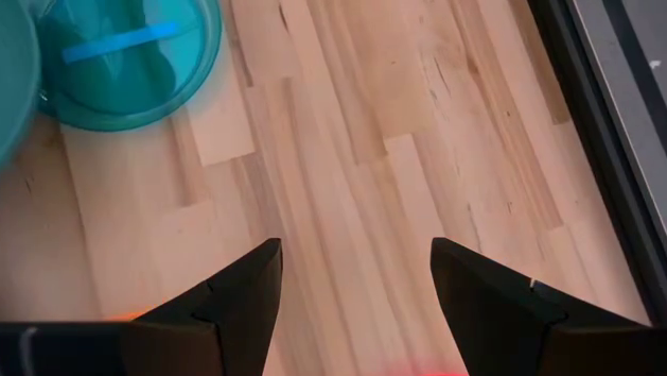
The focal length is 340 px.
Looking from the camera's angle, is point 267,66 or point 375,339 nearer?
point 375,339

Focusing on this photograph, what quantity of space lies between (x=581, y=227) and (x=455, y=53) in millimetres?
170

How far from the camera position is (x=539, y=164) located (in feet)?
0.895

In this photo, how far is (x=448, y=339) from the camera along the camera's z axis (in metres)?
0.250

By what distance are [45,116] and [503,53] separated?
1.190 ft

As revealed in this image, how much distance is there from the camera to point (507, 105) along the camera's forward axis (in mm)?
278

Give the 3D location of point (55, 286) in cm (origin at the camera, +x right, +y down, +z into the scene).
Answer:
(-19.7, 7.0, 23.8)

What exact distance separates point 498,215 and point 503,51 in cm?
13.5

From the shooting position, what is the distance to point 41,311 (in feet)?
0.771

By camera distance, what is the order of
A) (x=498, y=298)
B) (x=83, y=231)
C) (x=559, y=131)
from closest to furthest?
(x=498, y=298), (x=83, y=231), (x=559, y=131)

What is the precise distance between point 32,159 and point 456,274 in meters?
0.305

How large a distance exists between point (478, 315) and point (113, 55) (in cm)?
30.6

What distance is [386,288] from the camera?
25.2 cm

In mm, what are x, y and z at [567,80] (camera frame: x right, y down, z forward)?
(189, -87, 277)

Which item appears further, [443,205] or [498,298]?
[443,205]

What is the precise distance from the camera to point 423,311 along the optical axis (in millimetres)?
251

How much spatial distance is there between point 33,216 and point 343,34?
270 millimetres

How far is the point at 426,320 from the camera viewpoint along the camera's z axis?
25.0 centimetres

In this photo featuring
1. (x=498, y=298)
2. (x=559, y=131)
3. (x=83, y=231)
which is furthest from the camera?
(x=559, y=131)

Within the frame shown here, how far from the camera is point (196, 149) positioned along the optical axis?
25.8 cm

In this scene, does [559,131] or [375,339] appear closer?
[375,339]

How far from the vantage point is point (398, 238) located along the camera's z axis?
258mm

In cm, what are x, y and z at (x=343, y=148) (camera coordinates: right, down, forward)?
(0.7, -3.0, 26.5)
